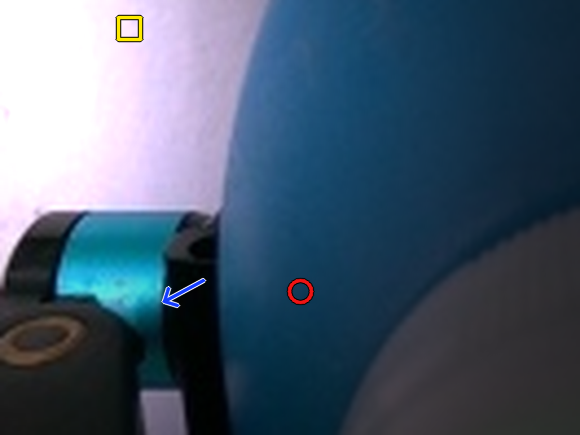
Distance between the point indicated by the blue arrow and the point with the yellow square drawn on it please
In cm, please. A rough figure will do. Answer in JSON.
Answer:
{"value_cm": 19}
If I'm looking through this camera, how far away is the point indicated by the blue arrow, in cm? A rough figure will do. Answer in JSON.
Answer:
{"value_cm": 10}
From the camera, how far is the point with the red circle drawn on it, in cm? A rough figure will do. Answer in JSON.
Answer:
{"value_cm": 9}
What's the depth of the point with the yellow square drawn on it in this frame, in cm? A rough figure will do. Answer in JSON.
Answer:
{"value_cm": 28}
